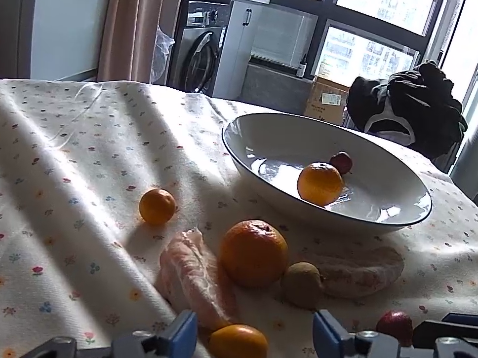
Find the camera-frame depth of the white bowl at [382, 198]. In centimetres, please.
Close to 35.6 centimetres.

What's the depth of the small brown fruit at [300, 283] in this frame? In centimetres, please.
About 21.3 centimetres.

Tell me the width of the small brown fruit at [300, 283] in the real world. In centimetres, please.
2.6 centimetres or so.

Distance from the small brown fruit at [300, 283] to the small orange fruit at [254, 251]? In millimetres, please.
Roughly 33 millimetres.

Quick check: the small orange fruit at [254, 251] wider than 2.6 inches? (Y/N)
N

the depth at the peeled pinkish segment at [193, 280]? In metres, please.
That's 0.188 metres.

